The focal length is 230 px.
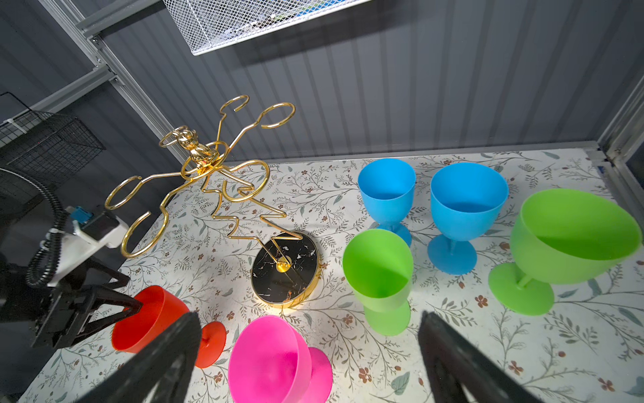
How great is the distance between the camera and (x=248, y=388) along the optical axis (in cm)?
25.9

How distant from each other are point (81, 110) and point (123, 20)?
0.864 ft

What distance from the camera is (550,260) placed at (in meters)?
0.23

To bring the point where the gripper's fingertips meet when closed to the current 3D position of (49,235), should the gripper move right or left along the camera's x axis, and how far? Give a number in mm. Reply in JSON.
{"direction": "left", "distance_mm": 298}

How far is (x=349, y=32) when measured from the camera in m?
0.46

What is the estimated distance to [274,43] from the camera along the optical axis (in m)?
0.52

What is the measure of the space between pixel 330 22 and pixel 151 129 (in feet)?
2.34

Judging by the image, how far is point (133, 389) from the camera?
61 millimetres

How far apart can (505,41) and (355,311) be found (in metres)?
0.52

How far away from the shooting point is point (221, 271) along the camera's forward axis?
54.3 centimetres

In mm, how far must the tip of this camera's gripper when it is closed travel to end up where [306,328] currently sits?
354

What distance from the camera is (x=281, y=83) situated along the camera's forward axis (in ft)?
1.92

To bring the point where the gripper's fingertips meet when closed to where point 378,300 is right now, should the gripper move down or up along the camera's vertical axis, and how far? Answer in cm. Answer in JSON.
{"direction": "down", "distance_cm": 5.5}

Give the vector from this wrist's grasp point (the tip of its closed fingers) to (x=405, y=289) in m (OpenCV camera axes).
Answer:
(0.104, 0.044, 0.150)

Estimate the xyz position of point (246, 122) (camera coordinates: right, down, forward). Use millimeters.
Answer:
(-204, -220, 720)

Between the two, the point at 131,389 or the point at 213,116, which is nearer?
the point at 131,389

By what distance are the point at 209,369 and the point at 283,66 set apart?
24.39 inches

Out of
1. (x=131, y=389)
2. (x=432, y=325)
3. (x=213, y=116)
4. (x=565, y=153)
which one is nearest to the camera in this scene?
(x=131, y=389)

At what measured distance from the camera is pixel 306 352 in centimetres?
26.6

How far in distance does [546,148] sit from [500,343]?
40.4 cm

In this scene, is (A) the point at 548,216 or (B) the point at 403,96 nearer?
(A) the point at 548,216

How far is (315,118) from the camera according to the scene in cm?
63.4

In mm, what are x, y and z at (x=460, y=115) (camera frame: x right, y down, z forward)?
(342, -173, 513)

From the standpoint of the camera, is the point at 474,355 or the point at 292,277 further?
the point at 292,277

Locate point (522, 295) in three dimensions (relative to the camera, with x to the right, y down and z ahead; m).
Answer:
(0.315, 0.137, 0.334)

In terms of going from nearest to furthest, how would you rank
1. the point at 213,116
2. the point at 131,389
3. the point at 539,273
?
the point at 131,389, the point at 539,273, the point at 213,116

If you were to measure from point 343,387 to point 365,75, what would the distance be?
1.824ft
